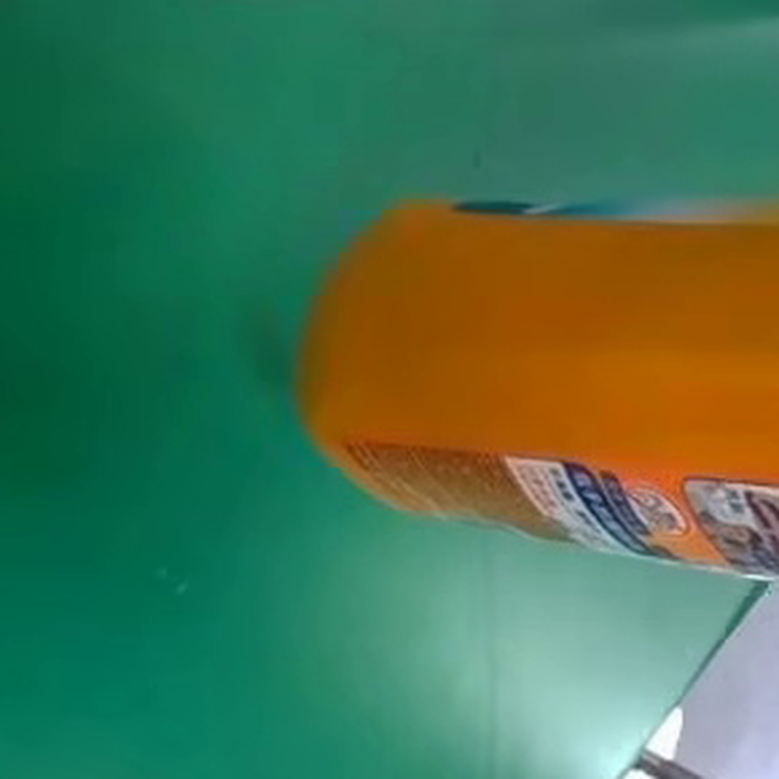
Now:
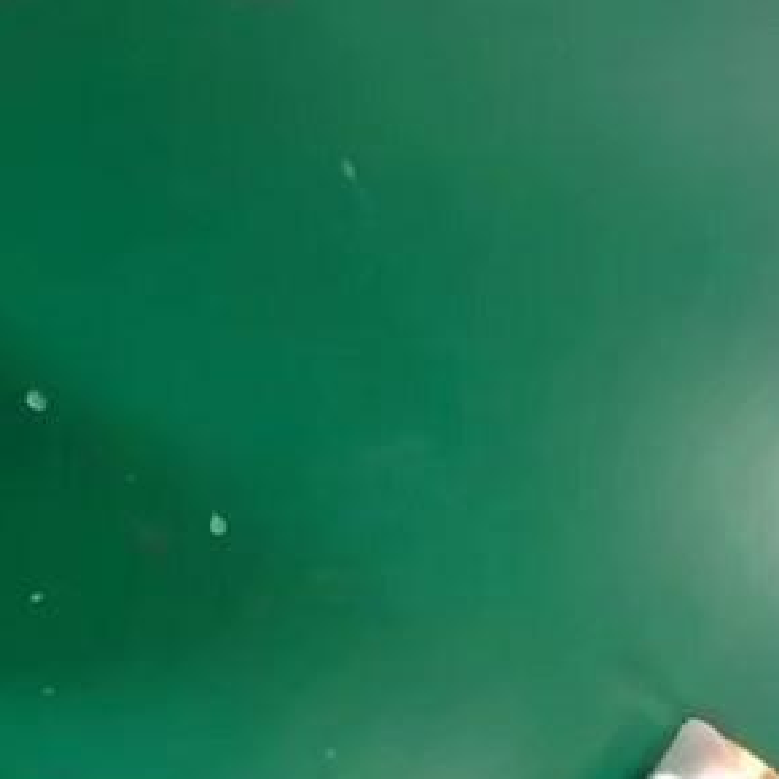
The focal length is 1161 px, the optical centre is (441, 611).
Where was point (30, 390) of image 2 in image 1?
out of view
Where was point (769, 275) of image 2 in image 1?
[136, 406]
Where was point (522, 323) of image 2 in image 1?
out of view
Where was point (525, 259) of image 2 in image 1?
out of view
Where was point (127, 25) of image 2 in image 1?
out of view
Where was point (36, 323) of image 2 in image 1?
out of view
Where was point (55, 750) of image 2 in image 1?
out of view
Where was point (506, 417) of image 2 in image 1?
out of view
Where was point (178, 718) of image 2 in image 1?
out of view
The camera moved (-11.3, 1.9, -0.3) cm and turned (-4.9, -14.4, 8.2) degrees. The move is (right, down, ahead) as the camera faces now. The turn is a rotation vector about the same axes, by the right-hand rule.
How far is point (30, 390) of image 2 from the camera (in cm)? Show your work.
Match in image 1: out of view, so can't triangulate
Depth by eye ≈ 21.4 cm
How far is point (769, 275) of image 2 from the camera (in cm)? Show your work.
Match in image 1: (136, 406)
Lens distortion: small
Without the rotation = (136, 406) rotated by (4.9, 14.4, -8.2) degrees = (399, 336)
Parallax in x = 399 - 769 = -370 px
Pixels from centre = 399 - 441 = -42 px
Depth = (focal length · move right - pixels from centre · move ahead) / parallax = (1161 · (-11.3) - (-42) · (-0.3)) / (-370) = (-13119.3 - 12.6) / (-370) = -13131.9 / (-370) = 35.5 cm
